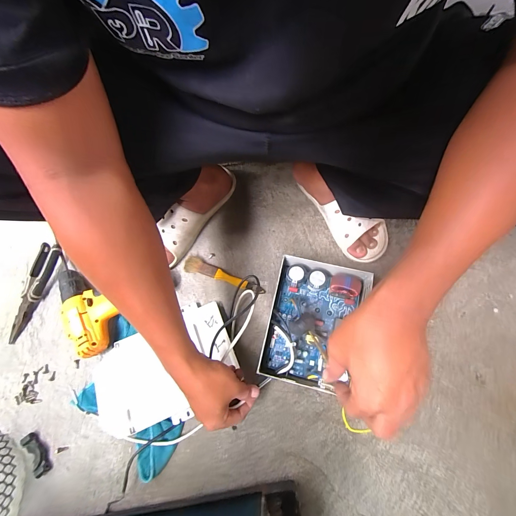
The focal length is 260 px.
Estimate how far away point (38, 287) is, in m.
0.52
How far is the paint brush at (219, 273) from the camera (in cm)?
53.8
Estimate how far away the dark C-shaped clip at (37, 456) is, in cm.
44.4
